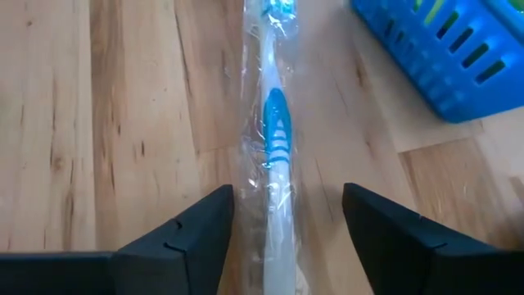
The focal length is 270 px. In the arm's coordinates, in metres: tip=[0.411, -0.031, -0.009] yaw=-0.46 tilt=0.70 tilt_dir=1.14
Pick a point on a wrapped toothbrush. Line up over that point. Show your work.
Wrapped toothbrush: pixel (274, 164)
Where the gripper would land: (292, 192)
Gap right in the picture: about -0.008 m
Gap up in the picture: about 0.009 m
Picture right, in the arm's axes = (cos(yaw), sin(yaw)) = (cos(-0.46), sin(-0.46)) = (0.896, -0.444)
Picture up, in the arm's axes = (-sin(yaw), cos(yaw)) = (0.444, 0.896)
Move = gap right * picture right + gap up * picture up = -0.008 * (0.896, -0.444) + 0.009 * (0.444, 0.896) = (-0.003, 0.012) m
New position = tip + move = (0.411, -0.031) + (-0.003, 0.012) = (0.408, -0.019) m
Length of the move = sqrt((-0.003)^2 + 0.012^2) = 0.012 m
Lined up before moving (within 0.02 m)? 0.012 < 0.02, so yes
